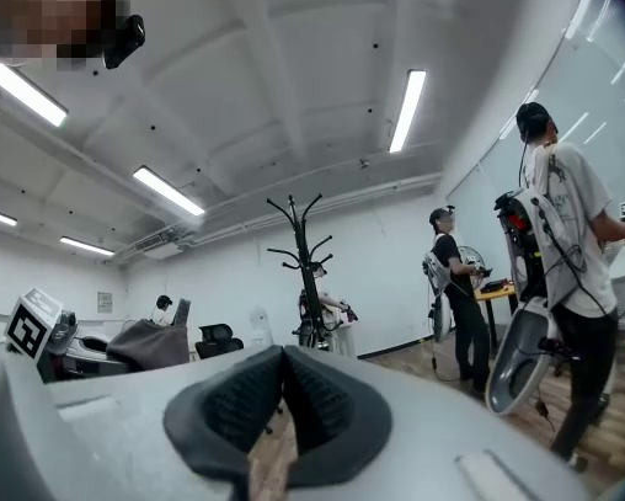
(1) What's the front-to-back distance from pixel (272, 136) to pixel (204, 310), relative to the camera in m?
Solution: 0.68 m
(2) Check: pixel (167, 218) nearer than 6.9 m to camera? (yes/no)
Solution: Yes
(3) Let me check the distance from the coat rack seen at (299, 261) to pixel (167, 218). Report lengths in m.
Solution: 3.78 m
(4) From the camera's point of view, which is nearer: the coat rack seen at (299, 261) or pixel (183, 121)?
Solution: The coat rack seen at (299, 261)
